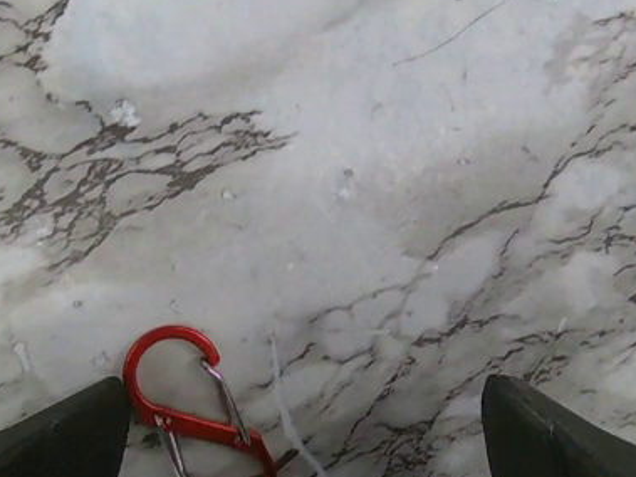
<question>Range to point (88, 79)? Answer in mm. Format: JSON</question>
<answer>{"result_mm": 154}</answer>
<question>Depth of point (569, 155) from the viewer? Answer in mm. Format: JSON</question>
<answer>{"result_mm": 177}</answer>
<question>Can you tell if point (98, 355) is more than 300 mm away from the camera? Format: JSON</question>
<answer>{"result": false}</answer>
<question>Need depth of point (385, 341) from the camera. Answer in mm. Format: JSON</question>
<answer>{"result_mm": 164}</answer>
